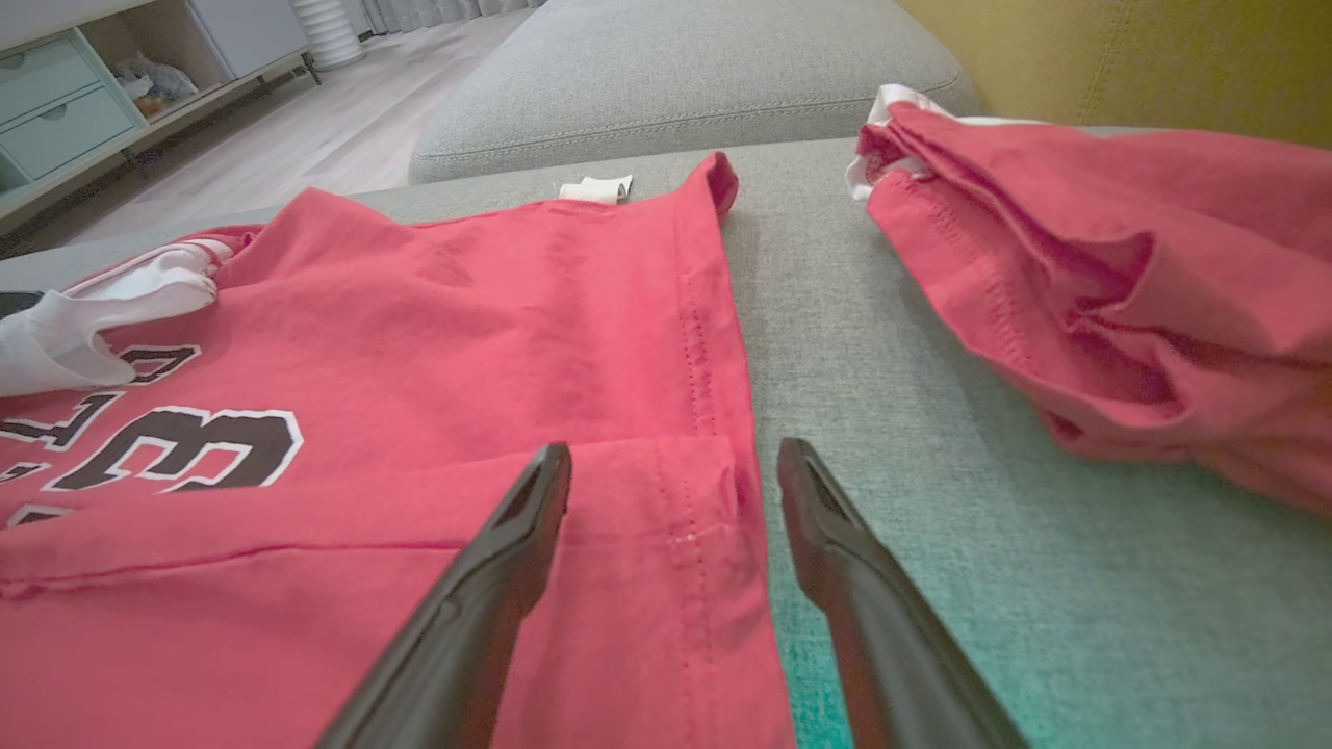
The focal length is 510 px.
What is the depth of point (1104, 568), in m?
0.103
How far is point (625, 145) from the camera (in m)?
0.444
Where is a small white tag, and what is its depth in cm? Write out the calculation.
Location: (595, 187)
Edges: (558, 192), (629, 189)
Apparent size = sqrt((629 - 558)^2 + (192 - 189)^2) = 71 px
True size: about 3.3 cm
Depth = focal length * true size / apparent size = 510 * 3.3 / 71 = 23.7 cm
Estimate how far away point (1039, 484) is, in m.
0.116
